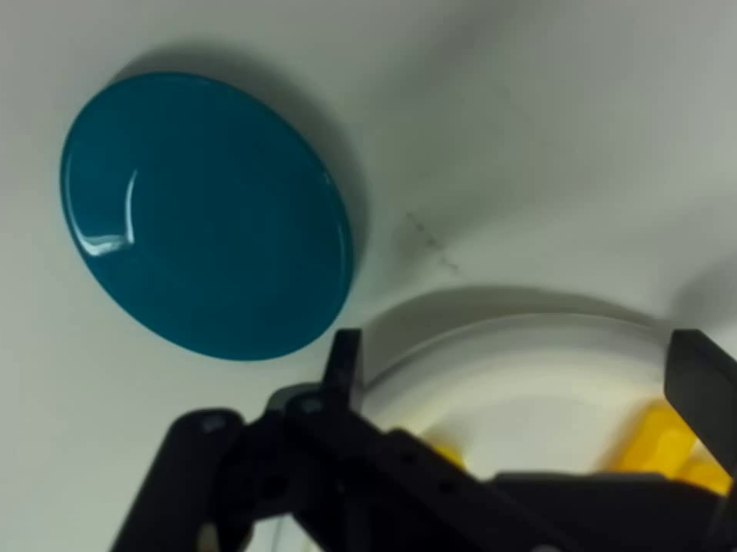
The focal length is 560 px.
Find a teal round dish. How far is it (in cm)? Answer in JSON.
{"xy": [206, 219], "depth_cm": 18.1}
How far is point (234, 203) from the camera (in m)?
0.176
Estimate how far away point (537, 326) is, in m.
0.173
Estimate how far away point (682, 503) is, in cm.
9.1
